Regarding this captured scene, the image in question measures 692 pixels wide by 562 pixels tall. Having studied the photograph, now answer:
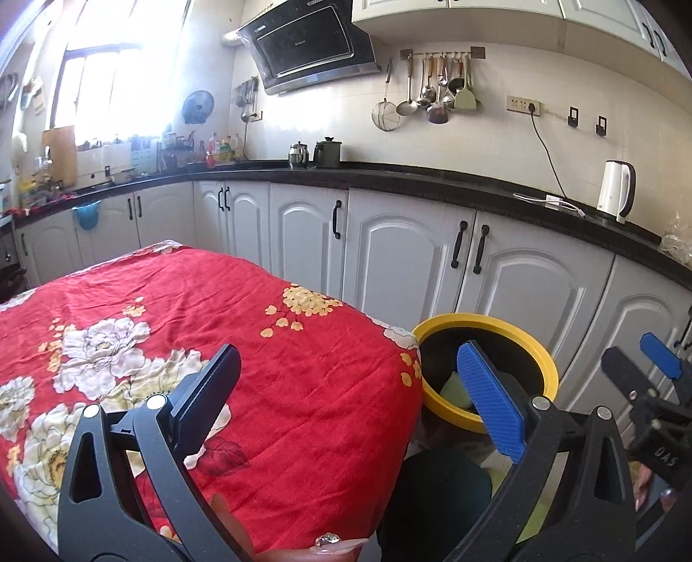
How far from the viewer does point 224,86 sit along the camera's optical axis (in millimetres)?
1747

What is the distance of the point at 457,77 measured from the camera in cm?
87.1

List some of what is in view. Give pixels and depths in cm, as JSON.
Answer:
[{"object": "bin", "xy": [488, 328], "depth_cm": 46.6}, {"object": "red flowered cloth", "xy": [194, 328], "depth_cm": 30.9}]

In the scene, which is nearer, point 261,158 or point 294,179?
point 294,179

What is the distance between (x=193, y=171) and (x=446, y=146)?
1.627 metres

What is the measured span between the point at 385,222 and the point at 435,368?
0.441m

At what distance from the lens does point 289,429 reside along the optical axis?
19.9cm

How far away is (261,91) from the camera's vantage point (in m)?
1.618

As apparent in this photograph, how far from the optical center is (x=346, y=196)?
0.815 m

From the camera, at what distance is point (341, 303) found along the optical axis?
38.7 centimetres

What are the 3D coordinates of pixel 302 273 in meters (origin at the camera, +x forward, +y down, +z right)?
(1.045, -0.010, -0.168)

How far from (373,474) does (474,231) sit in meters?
0.596

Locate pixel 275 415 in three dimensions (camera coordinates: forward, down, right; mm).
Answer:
(211, 127, -63)

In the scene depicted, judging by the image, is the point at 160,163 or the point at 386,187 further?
the point at 160,163

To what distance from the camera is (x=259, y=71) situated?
4.653ft

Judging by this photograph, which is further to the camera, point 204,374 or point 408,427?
point 408,427

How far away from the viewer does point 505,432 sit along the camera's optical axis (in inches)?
2.46

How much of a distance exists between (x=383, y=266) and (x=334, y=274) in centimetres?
21.0
